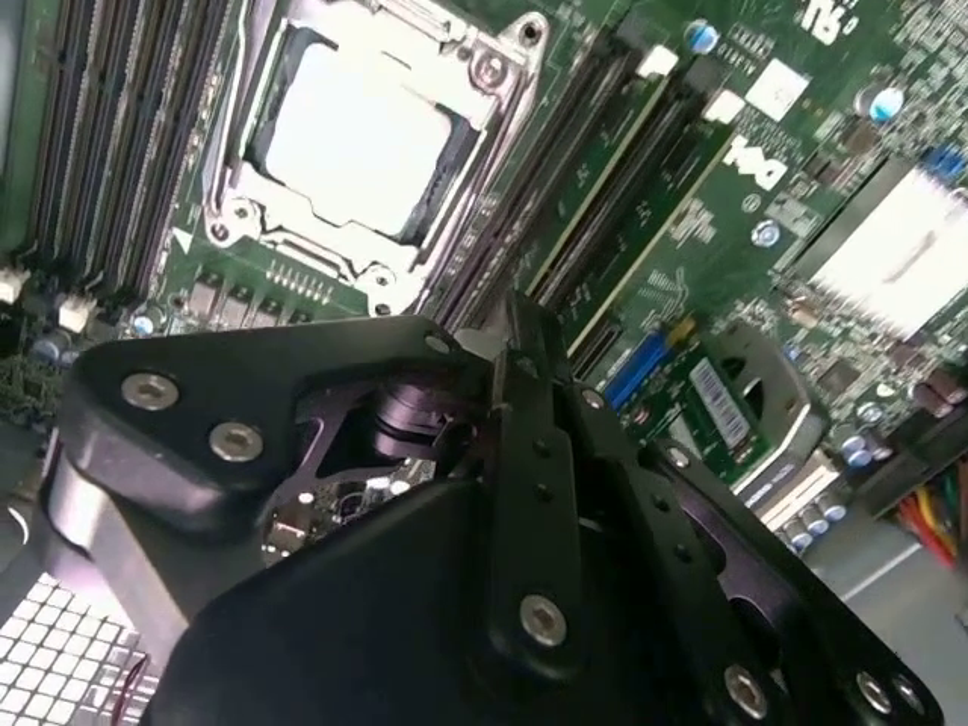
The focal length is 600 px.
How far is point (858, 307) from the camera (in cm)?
18.9
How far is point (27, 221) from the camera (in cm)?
18.3
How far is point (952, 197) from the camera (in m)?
0.172
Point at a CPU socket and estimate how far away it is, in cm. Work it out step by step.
Pixel: (371, 117)
Edges: (223, 107), (493, 173)
Size in the image = √((493 − 223)² + (173 − 107)²) = 278 px
Actual size ≈ 7.8 cm
Depth = focal length × actual size / size in the image = 600 × 7.8 / 278 = 16.8 cm
